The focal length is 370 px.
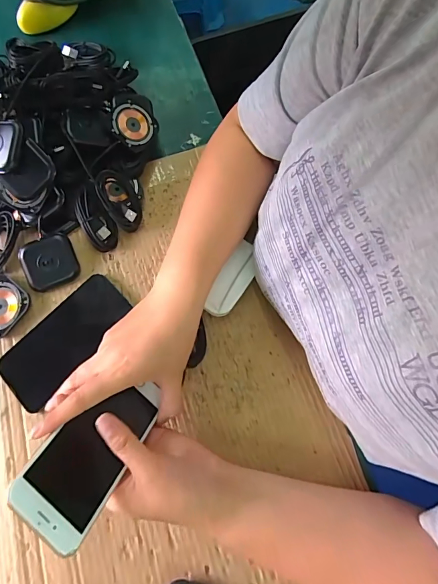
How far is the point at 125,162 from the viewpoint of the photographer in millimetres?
427

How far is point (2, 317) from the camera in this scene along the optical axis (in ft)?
1.333

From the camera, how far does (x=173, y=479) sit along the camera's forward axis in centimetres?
32.1

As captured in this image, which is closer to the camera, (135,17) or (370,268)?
(370,268)

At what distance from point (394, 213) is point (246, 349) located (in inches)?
8.78

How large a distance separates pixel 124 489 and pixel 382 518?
21.2 cm

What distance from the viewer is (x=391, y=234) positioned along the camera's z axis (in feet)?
0.856

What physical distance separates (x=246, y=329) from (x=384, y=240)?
0.200 meters

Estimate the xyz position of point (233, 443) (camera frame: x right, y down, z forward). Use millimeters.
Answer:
(10, 139, 404)

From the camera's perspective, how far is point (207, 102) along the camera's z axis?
0.495 metres

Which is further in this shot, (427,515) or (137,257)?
(137,257)

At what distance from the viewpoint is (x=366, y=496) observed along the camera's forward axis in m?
0.385

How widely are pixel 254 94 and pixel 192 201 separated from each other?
129 mm

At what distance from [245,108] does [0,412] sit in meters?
0.410

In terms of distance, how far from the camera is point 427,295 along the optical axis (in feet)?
0.825

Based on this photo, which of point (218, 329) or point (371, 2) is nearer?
point (371, 2)

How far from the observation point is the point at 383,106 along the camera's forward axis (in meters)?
0.235

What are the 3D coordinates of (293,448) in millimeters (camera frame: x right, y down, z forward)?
(68, 143, 414)

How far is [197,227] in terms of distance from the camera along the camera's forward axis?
1.191 feet

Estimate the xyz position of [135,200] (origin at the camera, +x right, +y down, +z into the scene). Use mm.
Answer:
(-104, -117, 436)

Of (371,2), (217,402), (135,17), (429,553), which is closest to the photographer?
(371,2)

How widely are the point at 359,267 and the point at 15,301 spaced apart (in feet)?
1.169

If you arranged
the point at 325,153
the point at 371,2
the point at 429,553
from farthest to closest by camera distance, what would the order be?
the point at 429,553, the point at 325,153, the point at 371,2
